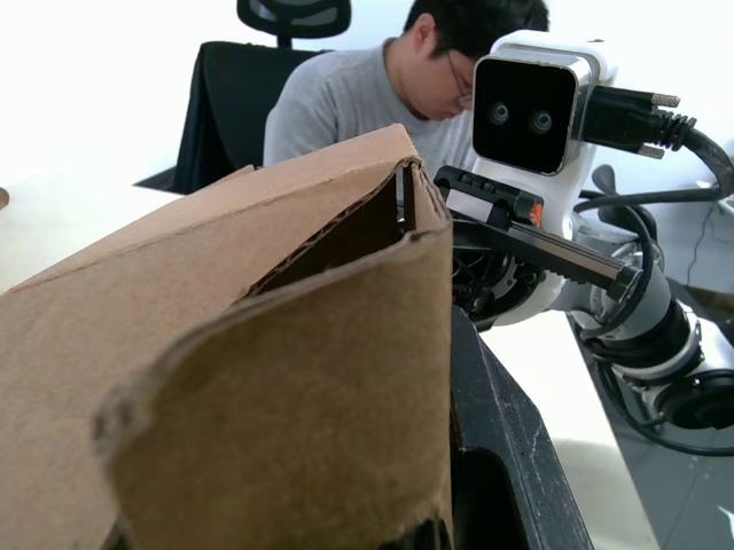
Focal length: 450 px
Input: Looking at this photo, what's the depth of the spot at (537, 246)?
[a] 25 inches
[b] 49 inches
[c] 6 inches
[d] 12 inches
Output: c
Input: Looking at this photo, what's the depth of the spot at (532, 281)?
[a] 12 inches
[b] 7 inches
[c] 2 inches
[d] 4 inches
Output: b
Input: Looking at this photo, what's the depth of the spot at (588, 317)?
[a] 10 inches
[b] 5 inches
[c] 48 inches
[d] 22 inches
Output: a
Input: Looking at this photo, what's the depth of the spot at (697, 419)?
[a] 24 inches
[b] 12 inches
Output: b
Input: Looking at this photo, what's the depth of the spot at (217, 277)?
[a] 1 inch
[b] 5 inches
[c] 3 inches
Output: c
Input: Looking at this photo, what's the depth of the spot at (522, 22)?
[a] 7 inches
[b] 26 inches
[c] 3 inches
[d] 13 inches
Output: b
